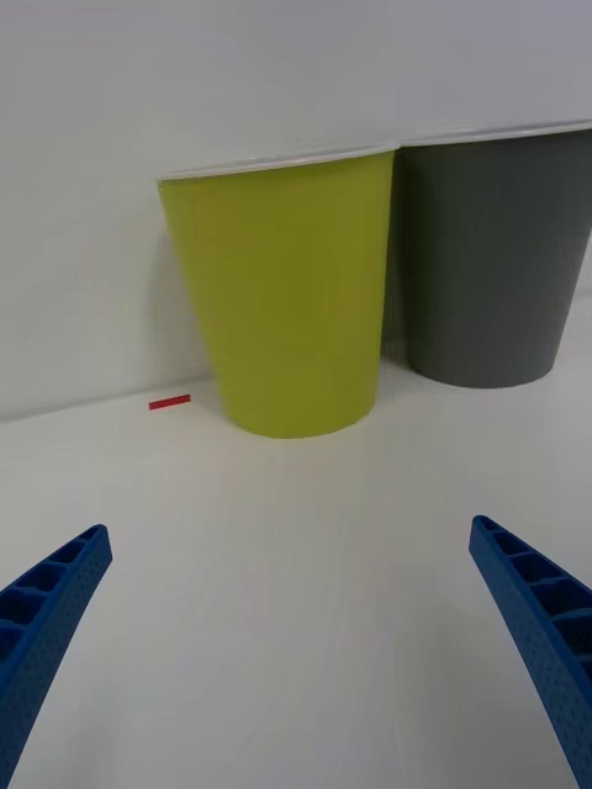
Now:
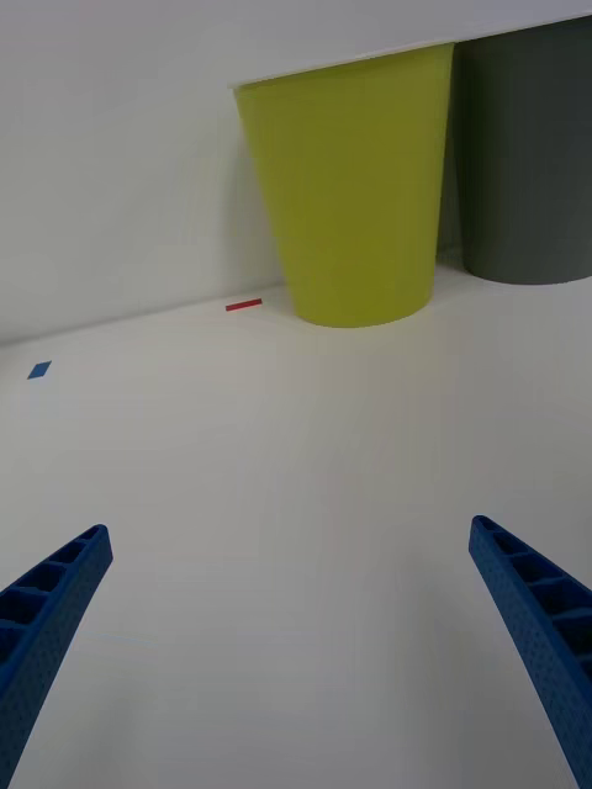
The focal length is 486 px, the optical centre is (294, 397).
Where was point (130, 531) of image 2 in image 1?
out of view
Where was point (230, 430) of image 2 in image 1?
[143, 589]
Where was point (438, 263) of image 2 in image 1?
[383, 357]
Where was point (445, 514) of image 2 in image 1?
[414, 744]
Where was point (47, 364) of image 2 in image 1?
out of view
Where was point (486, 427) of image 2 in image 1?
[452, 591]
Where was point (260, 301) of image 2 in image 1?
[189, 398]
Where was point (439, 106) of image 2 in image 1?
[385, 211]
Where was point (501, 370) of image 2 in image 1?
[461, 504]
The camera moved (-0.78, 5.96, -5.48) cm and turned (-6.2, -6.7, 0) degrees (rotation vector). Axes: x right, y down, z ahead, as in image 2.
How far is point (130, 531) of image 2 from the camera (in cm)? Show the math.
Same point in image 1: out of view, so can't triangulate
Estimated depth: about 29.7 cm
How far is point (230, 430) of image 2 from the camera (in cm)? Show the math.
Same point in image 1: (143, 589)
Lens distortion: small
Without the rotation = (143, 589) rotated by (6.2, 6.7, 0) degrees = (208, 526)
Parallax in y = 526 - 430 = 96 px
Pixels from centre = 526 - 397 = 129 px
Depth = (focal length * move down - pixels from centre * move ahead) / parallax = (486 * 5.96 - 129 * (-5.48)) / 96 = (2896.56 - (-706.92)) / 96 = 3603.48 / 96 = 37.5 cm
